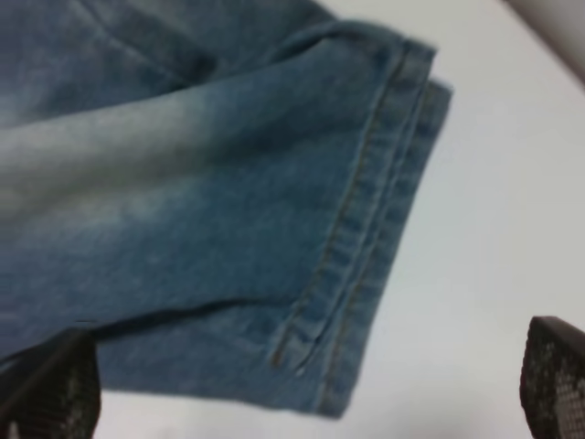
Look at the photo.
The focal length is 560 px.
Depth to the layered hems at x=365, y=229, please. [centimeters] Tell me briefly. Looking through the camera, the layered hems at x=365, y=229 is about 28.5 centimeters away.
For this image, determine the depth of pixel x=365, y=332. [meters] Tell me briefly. The z-distance from the camera to pixel x=365, y=332 is 0.291 meters.
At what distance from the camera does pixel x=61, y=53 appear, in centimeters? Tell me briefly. In camera coordinates, pixel x=61, y=53 has a depth of 22.9 centimeters.
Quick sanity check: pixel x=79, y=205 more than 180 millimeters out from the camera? yes
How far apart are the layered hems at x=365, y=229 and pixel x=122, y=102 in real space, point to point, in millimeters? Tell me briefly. The Euclidean distance from the layered hems at x=365, y=229 to pixel x=122, y=102 measures 131 millimeters.
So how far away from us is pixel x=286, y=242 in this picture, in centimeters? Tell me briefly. Pixel x=286, y=242 has a depth from the camera of 27.3 centimeters.
